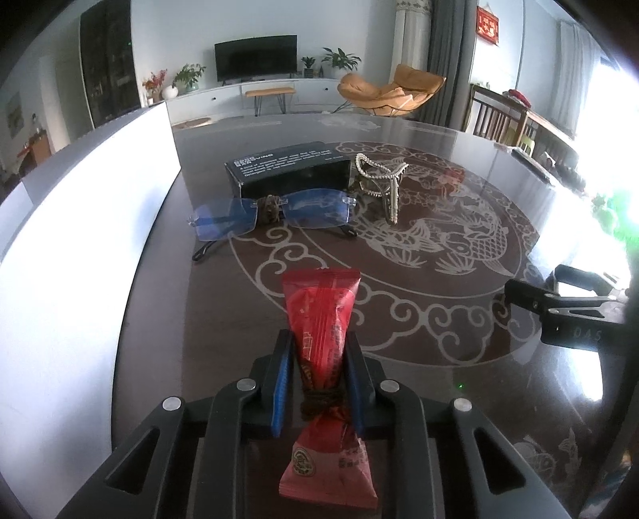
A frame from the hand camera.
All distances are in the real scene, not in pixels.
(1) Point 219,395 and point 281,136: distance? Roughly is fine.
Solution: I get 364 millimetres.
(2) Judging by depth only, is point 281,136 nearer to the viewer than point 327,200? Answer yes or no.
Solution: No
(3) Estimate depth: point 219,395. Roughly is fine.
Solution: It's roughly 67 millimetres from the lens.
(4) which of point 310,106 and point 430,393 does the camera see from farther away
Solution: That would be point 310,106.
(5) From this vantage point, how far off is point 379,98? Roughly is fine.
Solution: 1430 millimetres from the camera.
